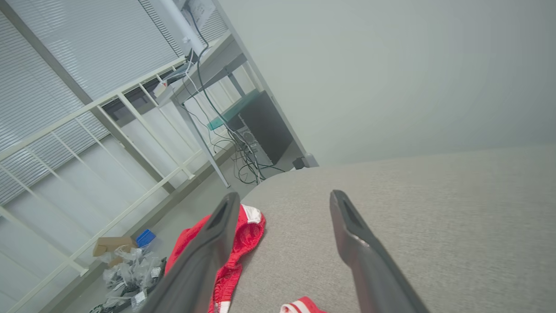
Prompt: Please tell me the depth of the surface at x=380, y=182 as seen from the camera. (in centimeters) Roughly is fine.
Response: 36 centimeters

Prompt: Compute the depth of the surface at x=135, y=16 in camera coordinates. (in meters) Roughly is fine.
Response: 1.72 meters

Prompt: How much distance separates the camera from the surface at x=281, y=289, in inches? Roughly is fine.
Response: 11 inches

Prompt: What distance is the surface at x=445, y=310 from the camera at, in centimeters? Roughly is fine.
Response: 18 centimeters

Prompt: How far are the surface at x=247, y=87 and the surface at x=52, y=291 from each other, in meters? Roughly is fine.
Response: 1.99 meters

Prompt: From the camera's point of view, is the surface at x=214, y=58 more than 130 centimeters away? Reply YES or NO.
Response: NO

